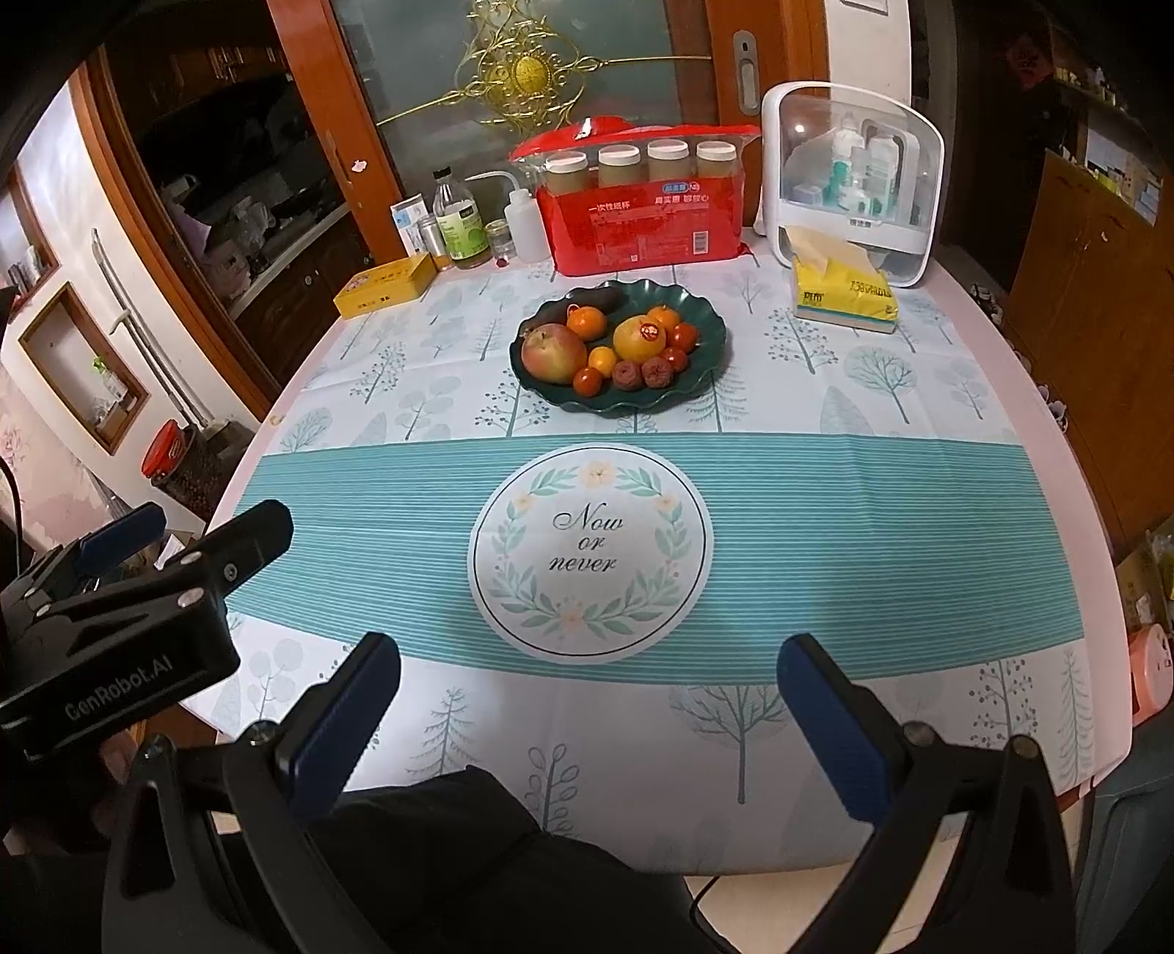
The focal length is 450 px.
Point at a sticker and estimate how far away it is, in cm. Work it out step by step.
Position in the image: (593, 548)
Endpoints: (468, 554), (712, 554)
Span in pixels = 712 − 468 = 244 px
Actual span ≈ 20.6 cm
Distance from the camera = focal length × actual span / span in pixels = 450 × 20.6 / 244 = 38.0 cm
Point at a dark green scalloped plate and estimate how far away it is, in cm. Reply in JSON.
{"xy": [646, 293], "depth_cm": 53.5}
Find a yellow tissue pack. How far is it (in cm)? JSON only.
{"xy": [837, 282], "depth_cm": 43.6}
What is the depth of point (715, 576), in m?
0.334
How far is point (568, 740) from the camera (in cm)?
28.4
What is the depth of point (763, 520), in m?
0.352
